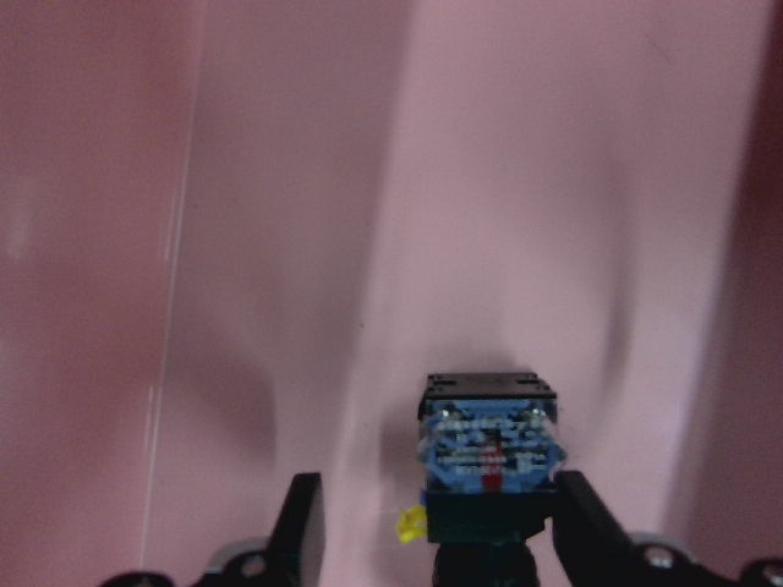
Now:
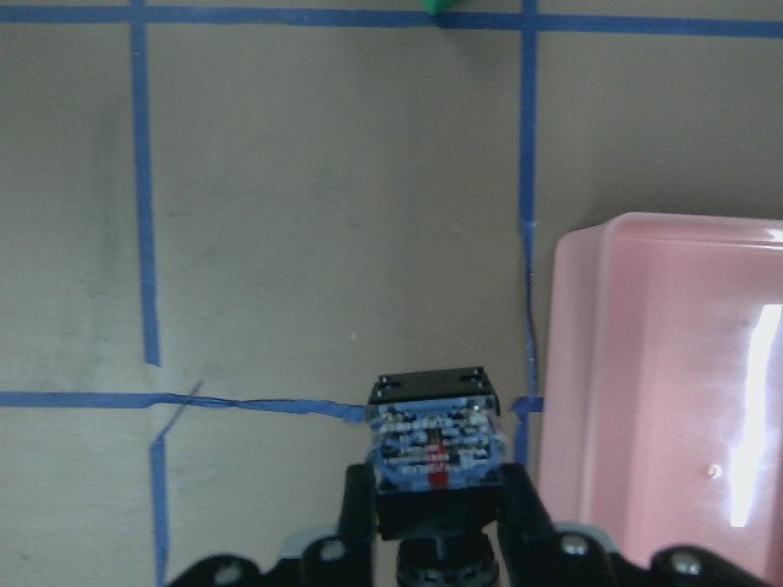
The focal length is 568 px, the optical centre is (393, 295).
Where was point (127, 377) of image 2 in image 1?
out of view
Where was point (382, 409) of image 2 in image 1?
moved
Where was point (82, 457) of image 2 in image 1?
out of view
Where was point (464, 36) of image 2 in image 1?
out of view
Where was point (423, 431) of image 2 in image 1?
moved
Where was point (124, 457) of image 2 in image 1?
out of view
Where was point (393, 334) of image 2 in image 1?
out of view
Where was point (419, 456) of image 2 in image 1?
moved
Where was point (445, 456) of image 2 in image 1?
moved
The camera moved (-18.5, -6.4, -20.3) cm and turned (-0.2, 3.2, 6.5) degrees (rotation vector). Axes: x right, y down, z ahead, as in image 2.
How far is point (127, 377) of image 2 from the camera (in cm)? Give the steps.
In image 1: out of view, so can't triangulate
Estimated depth ≈ 36.5 cm
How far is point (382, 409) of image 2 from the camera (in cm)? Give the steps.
In image 1: it moved, so can't triangulate
Estimated depth ≈ 14.9 cm
